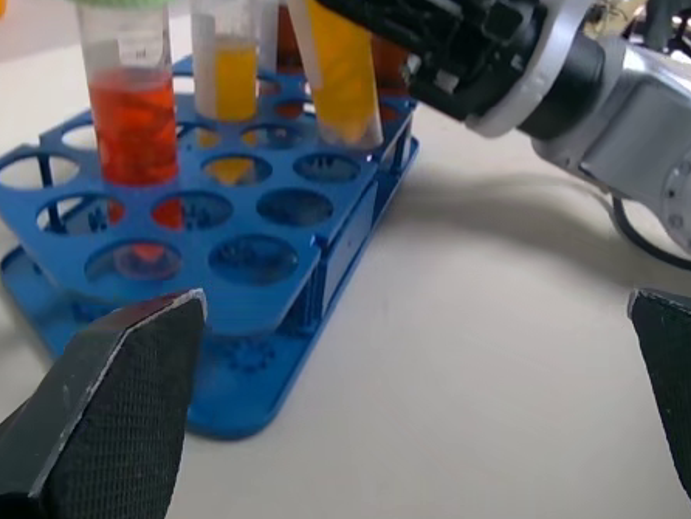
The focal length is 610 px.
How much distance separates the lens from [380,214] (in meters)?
0.302

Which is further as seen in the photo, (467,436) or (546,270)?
(546,270)

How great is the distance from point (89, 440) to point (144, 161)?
174mm

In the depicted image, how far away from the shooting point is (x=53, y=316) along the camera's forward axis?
0.223 metres

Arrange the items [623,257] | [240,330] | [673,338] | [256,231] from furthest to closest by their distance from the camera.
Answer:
[623,257] > [256,231] > [240,330] > [673,338]

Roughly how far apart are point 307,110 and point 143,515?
0.836ft

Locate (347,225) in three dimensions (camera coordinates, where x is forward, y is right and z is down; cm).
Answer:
(23.4, 0.1, -1.3)

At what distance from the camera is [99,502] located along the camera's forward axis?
6.6 centimetres

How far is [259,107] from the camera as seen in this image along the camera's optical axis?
30.0 centimetres

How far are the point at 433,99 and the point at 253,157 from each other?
0.080m

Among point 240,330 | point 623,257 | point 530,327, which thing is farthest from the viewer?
point 623,257

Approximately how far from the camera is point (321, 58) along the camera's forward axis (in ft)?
0.834

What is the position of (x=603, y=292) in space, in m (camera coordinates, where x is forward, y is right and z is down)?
(0.271, 0.115, 0.015)

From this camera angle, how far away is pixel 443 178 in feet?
1.140

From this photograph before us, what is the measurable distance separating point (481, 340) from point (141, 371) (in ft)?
0.589

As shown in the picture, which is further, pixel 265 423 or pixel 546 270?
pixel 546 270

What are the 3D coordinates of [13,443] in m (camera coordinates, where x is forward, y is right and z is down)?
(0.061, -0.033, 0.018)

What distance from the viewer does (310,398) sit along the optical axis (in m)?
0.206

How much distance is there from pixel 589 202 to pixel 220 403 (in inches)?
9.49

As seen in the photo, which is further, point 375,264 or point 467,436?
point 375,264

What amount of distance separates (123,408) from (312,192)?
6.69 inches

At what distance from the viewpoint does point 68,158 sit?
236 millimetres

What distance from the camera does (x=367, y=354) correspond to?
0.226 meters
